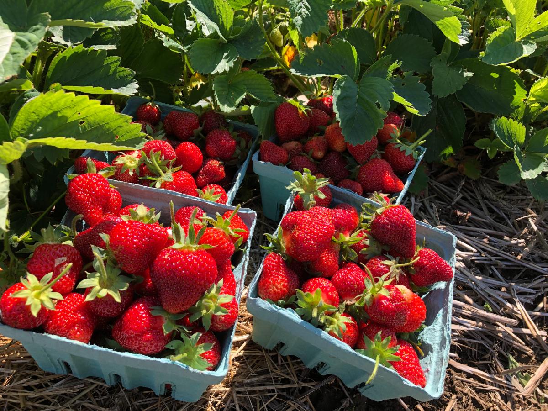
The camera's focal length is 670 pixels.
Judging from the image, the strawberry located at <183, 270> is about 0.06 m long.
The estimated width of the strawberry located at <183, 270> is 0.04 m.
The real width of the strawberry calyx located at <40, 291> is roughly 0.04 m.
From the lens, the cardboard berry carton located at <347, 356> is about 0.45 m away.
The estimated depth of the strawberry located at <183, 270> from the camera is 0.42 m.
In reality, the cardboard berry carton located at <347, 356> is 0.14 m wide.
